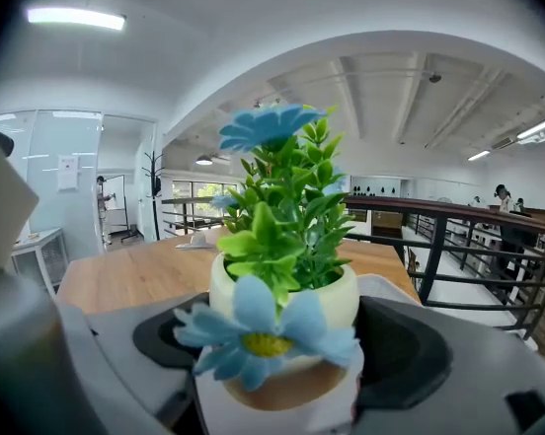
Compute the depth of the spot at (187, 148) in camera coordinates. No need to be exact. Depth: 206 inches.
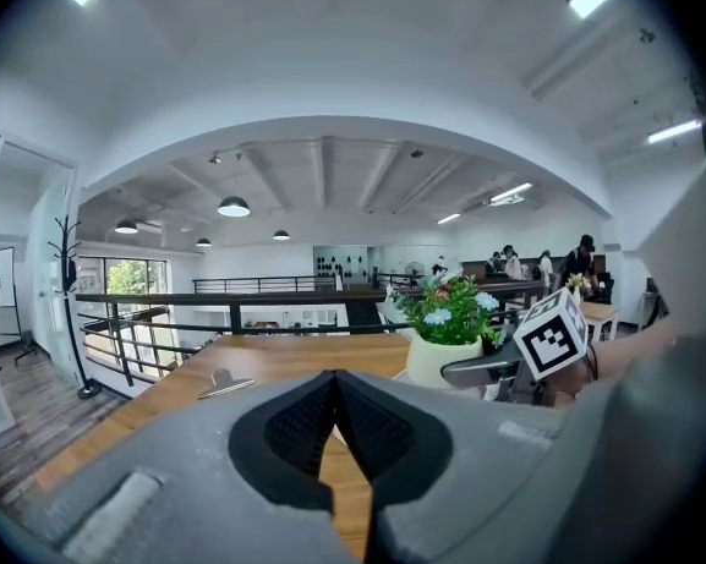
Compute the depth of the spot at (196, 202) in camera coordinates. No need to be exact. Depth: 169 inches.
